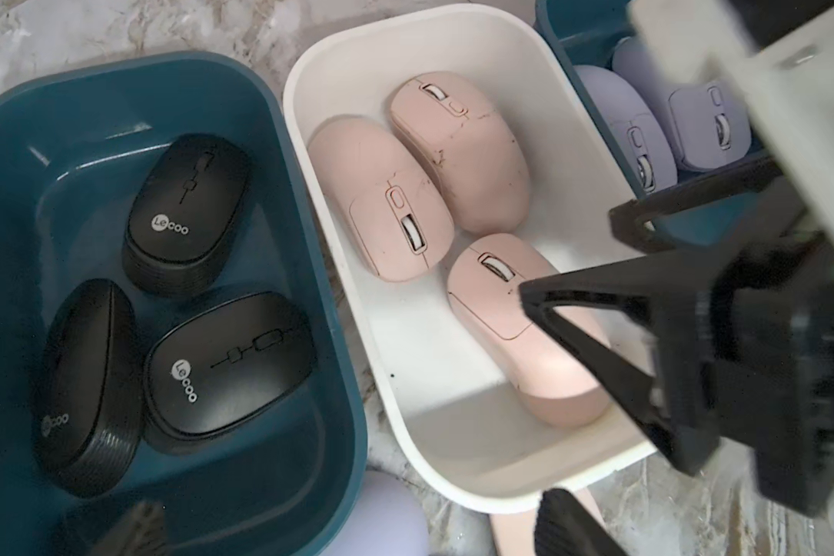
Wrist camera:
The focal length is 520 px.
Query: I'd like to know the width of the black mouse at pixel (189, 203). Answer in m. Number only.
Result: 0.057
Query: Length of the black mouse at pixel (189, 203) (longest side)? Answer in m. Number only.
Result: 0.094
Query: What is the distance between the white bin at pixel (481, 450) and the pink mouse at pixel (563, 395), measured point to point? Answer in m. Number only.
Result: 0.051
